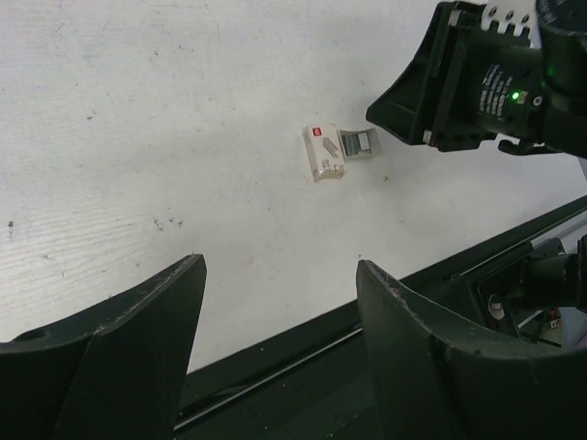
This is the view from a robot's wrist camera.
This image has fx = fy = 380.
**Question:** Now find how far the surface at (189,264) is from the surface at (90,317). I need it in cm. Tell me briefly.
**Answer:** I'd say 4.8 centimetres.

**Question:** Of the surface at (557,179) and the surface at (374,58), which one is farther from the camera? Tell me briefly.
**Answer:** The surface at (557,179) is further away.

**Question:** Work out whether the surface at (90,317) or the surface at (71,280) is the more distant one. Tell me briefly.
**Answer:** The surface at (71,280) is further away.

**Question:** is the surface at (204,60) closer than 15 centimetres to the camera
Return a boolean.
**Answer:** false

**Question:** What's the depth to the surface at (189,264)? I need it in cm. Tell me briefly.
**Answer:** The depth is 13.2 centimetres.

